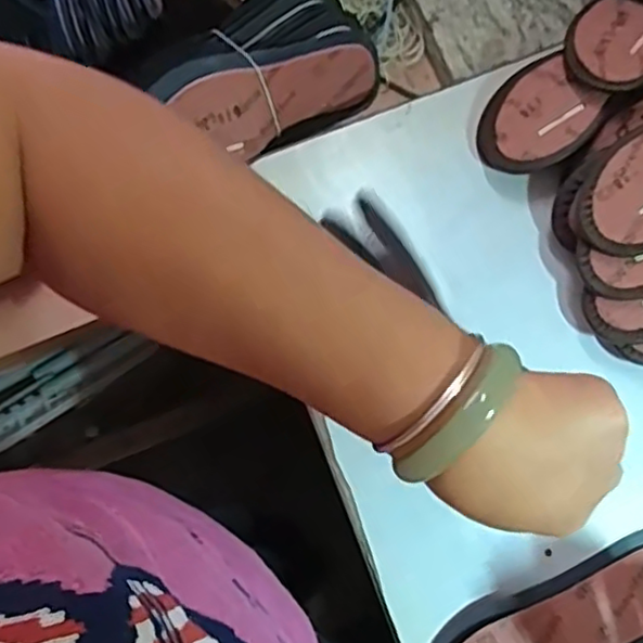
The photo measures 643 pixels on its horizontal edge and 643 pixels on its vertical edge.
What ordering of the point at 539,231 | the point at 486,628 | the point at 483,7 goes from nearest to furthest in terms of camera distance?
the point at 486,628, the point at 539,231, the point at 483,7

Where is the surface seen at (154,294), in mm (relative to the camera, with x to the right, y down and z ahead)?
(-65, -10, 275)

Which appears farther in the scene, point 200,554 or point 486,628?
point 486,628

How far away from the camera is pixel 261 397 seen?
123.6cm

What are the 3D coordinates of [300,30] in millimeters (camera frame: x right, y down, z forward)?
(-19, -265, 684)

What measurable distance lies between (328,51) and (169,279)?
0.47m

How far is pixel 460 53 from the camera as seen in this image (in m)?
0.71

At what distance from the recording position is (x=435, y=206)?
642 mm

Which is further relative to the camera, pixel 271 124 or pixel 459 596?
pixel 271 124

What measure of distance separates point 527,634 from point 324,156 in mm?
441

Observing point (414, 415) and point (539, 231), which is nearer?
point (414, 415)

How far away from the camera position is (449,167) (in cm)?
64.5

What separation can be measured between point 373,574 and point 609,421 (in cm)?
30.0

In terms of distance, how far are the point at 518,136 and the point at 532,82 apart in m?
0.05

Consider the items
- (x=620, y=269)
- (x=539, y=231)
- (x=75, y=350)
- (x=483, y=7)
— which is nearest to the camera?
(x=620, y=269)

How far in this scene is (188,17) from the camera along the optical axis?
0.69 m

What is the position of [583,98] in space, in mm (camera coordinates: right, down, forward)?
(221, -185, 612)

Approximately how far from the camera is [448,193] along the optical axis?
25.30 inches

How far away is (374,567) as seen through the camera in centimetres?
53.9

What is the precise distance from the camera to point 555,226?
60.0 centimetres

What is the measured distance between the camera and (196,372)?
3.902 ft

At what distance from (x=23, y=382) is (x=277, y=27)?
0.67 metres

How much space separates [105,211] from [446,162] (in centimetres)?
43.9
